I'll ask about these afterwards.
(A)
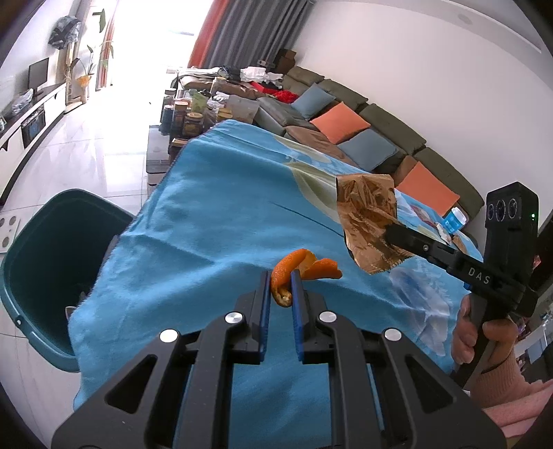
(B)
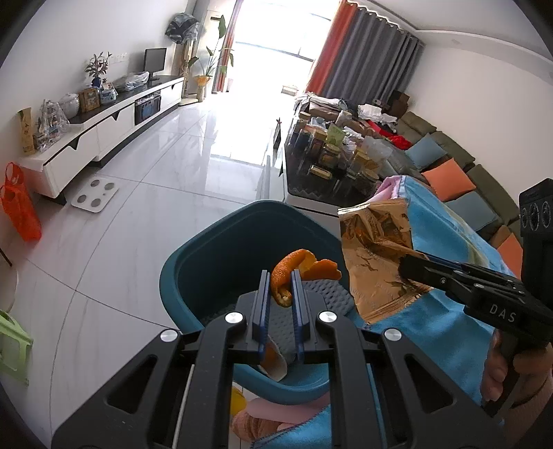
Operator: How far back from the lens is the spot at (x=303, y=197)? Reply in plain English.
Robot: The distance from the camera to the spot at (x=303, y=197) is 80.7cm.
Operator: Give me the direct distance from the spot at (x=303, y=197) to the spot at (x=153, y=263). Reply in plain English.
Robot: From the spot at (x=303, y=197) to the spot at (x=153, y=263) it is 69.8cm.
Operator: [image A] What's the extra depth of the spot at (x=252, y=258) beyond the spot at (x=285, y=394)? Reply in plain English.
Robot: Seen from the camera, the spot at (x=252, y=258) lies further off than the spot at (x=285, y=394) by about 5.3cm.
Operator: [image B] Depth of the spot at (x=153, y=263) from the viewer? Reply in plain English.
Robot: The spot at (x=153, y=263) has a depth from the camera of 80.4cm.
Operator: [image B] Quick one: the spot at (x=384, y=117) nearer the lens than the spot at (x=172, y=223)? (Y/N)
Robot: N
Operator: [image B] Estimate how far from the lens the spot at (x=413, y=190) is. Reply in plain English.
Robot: The camera sees the spot at (x=413, y=190) at a depth of 32.8cm.
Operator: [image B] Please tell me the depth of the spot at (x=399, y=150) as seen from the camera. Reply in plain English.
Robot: From the lens, the spot at (x=399, y=150) is about 194.0cm away.
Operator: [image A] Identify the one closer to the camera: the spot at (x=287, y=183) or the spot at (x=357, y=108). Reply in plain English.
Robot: Between the spot at (x=287, y=183) and the spot at (x=357, y=108), the one more in the foreground is the spot at (x=287, y=183).
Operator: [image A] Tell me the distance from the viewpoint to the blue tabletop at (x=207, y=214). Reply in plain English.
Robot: The distance from the camera to the blue tabletop at (x=207, y=214) comes out to 16.8cm.
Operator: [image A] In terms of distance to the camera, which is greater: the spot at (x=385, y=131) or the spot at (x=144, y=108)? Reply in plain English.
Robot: Of the pair the spot at (x=385, y=131) and the spot at (x=144, y=108), the one farther out is the spot at (x=144, y=108).
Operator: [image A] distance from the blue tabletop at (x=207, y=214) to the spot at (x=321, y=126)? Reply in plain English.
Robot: The spot at (x=321, y=126) lies at a distance from the blue tabletop at (x=207, y=214) of about 189.9cm.
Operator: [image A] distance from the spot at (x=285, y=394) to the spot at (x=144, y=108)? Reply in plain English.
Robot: Taking depth into account, the spot at (x=285, y=394) and the spot at (x=144, y=108) are 272.5cm apart.
